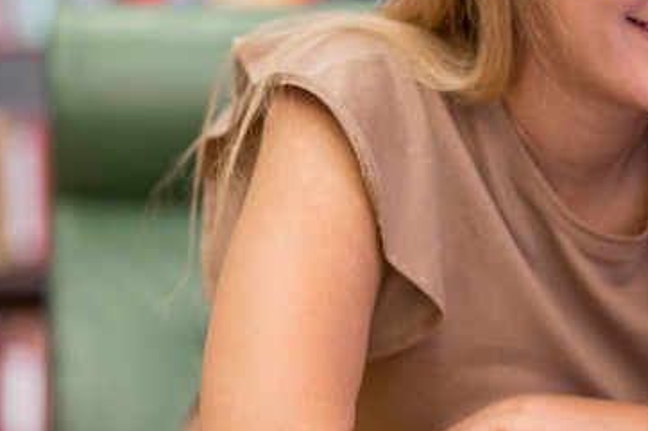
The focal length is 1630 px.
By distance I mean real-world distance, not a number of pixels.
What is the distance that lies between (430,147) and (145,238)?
0.56 meters

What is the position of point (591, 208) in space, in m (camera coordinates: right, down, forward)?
(0.22, -0.01, 1.35)

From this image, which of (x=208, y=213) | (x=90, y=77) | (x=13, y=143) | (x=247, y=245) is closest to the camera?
(x=247, y=245)

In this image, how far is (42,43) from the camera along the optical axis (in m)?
3.02

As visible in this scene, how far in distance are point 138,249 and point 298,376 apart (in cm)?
70

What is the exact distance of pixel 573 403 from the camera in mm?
1125

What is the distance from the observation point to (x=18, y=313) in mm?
3202

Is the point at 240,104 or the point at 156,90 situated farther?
the point at 156,90

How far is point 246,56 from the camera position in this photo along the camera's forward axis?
4.36ft

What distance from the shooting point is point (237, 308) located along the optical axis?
42.9 inches

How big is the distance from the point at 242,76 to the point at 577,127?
276mm

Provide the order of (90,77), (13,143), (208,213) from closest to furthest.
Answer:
(208,213) → (90,77) → (13,143)

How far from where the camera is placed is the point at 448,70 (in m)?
1.29

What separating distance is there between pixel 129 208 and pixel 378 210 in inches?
24.6

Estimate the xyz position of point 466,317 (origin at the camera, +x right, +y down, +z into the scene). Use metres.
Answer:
(0.11, 0.08, 1.30)

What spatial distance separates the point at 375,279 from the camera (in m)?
1.17

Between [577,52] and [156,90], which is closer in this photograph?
[577,52]

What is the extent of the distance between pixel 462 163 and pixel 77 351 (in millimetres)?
575

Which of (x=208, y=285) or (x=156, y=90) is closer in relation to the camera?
(x=208, y=285)

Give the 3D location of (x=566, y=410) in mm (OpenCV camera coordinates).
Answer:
(168, 135, 1119)

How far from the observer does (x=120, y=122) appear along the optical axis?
1698mm

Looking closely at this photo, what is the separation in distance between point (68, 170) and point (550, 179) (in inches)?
23.4

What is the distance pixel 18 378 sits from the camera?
3.03 meters
